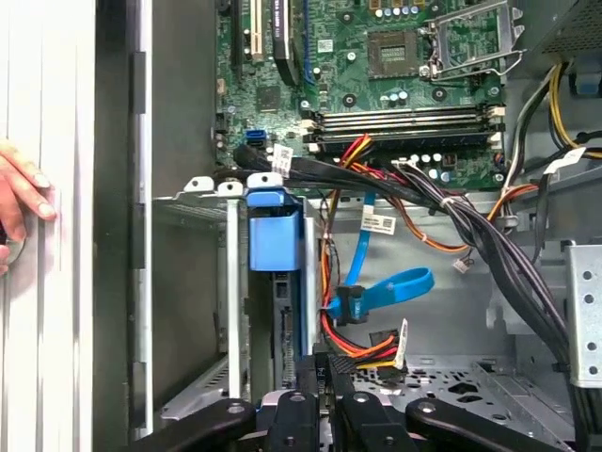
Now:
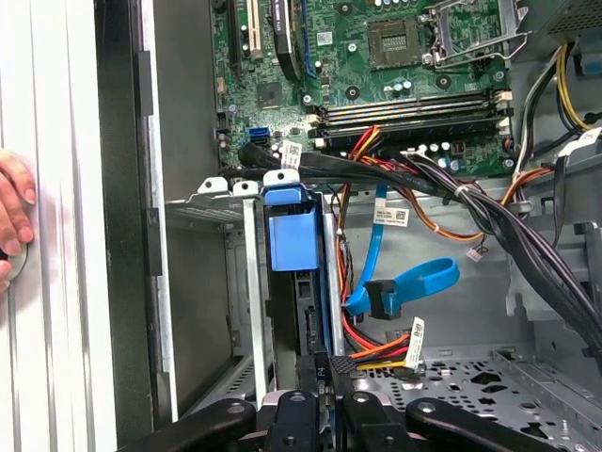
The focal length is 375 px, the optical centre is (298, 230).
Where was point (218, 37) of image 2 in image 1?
[222, 39]
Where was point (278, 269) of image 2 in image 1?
[257, 269]
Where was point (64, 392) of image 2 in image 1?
[52, 378]
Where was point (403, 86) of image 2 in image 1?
[399, 96]
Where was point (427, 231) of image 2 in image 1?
[415, 240]
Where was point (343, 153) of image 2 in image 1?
[336, 160]
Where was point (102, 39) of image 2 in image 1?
[101, 38]
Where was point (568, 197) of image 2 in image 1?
[551, 214]
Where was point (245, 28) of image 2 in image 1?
[248, 32]
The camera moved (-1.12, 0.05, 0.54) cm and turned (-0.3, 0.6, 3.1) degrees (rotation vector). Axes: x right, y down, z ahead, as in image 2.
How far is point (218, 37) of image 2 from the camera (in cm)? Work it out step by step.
Match in image 1: (222, 39)
Lens distortion: small
With the camera's turn undone = (222, 39) rotated by (0.3, -0.6, -3.1) degrees = (207, 41)
Parallax in x = 207 - 218 = -11 px
Pixels from centre = 207 - 298 = -91 px
Depth = (focal length * move right - pixels from centre * move ahead) / parallax = (375 * (-1.12) - (-91) * 0.54) / (-11) = (-420 - (-49.14)) / (-11) = -370.86 / (-11) = 33.7 cm
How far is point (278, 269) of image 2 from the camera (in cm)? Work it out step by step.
Match in image 1: (257, 269)
Lens distortion: small
With the camera's turn undone = (257, 269) rotated by (0.3, -0.6, -3.1) degrees = (255, 269)
Parallax in x = 255 - 278 = -23 px
Pixels from centre = 255 - 298 = -43 px
Depth = (focal length * move right - pixels from centre * move ahead) / parallax = (375 * (-1.12) - (-43) * 0.54) / (-23) = (-420 - (-23.22)) / (-23) = -396.78 / (-23) = 17.3 cm
